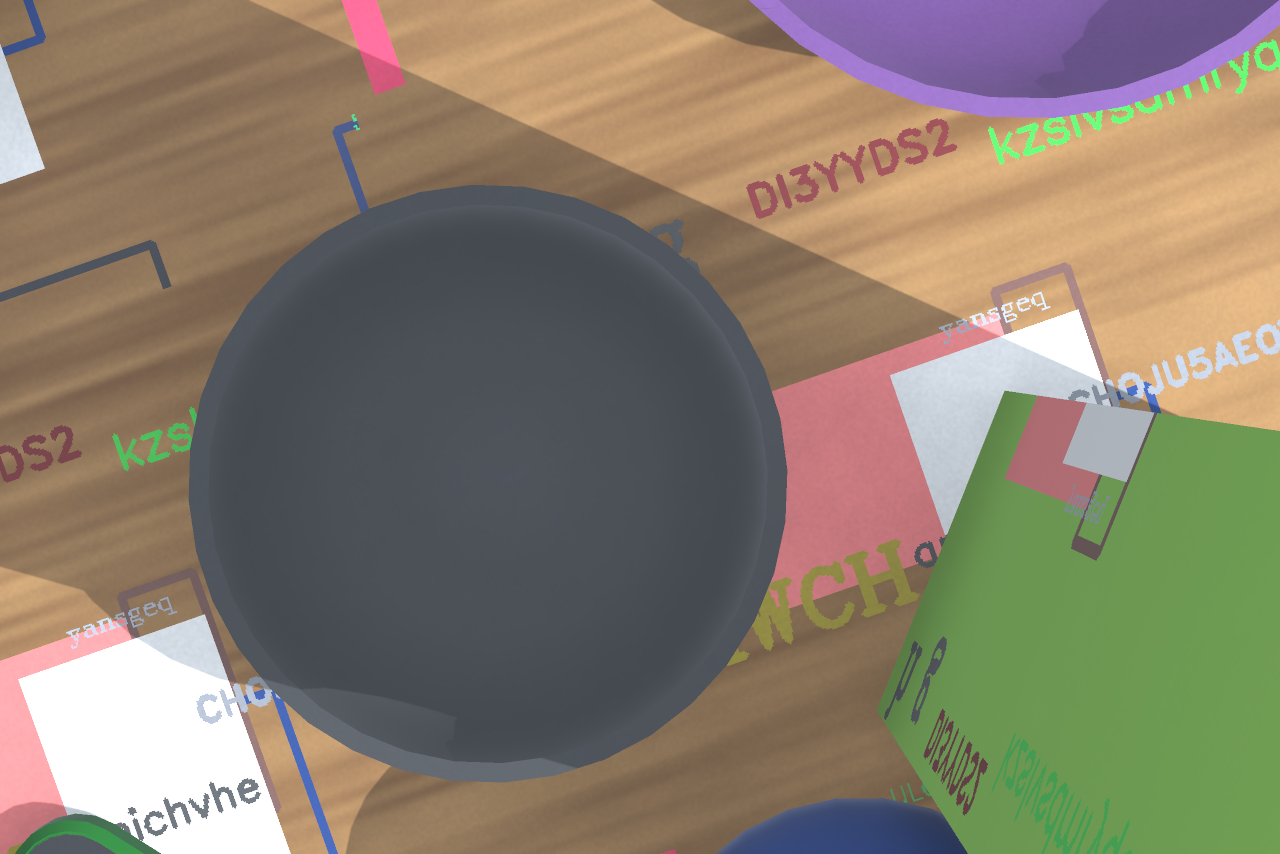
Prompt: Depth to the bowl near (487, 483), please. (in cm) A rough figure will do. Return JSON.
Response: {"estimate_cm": 37}

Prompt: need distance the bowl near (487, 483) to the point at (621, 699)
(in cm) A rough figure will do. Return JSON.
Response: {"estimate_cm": 4}

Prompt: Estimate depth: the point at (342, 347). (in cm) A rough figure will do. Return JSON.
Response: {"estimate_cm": 36}

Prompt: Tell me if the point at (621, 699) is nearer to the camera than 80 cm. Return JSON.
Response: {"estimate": true}

